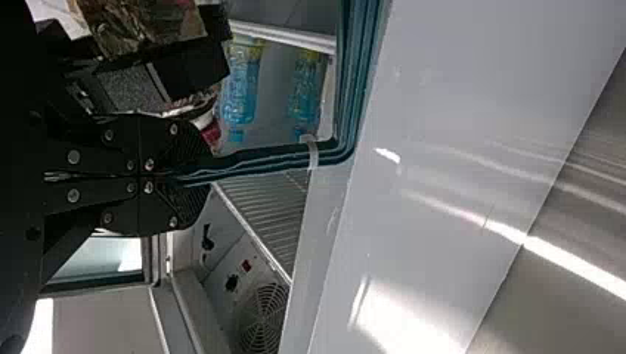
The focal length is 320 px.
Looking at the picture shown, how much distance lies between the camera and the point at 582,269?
0.431m

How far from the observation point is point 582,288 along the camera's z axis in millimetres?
433

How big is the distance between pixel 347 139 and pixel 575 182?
0.432 meters

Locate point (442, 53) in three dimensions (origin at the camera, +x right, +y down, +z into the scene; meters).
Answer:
(0.079, -0.075, 0.195)

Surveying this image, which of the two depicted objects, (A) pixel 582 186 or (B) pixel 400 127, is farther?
(A) pixel 582 186

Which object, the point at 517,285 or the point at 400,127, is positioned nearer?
the point at 400,127

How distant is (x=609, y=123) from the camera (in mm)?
399

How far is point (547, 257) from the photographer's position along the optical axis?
456mm

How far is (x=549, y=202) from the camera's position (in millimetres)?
448

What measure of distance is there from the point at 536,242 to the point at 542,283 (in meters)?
0.061

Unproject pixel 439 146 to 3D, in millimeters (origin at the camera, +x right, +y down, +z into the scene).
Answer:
(91, -21, 231)

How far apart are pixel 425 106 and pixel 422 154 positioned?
1.36 inches

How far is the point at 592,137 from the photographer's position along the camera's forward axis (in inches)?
16.17

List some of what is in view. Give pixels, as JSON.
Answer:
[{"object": "clear tie", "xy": [310, 151]}]

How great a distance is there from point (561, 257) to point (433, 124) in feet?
1.255

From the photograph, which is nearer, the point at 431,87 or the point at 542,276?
the point at 431,87

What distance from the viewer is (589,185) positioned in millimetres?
418

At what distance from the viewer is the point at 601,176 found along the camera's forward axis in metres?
0.409
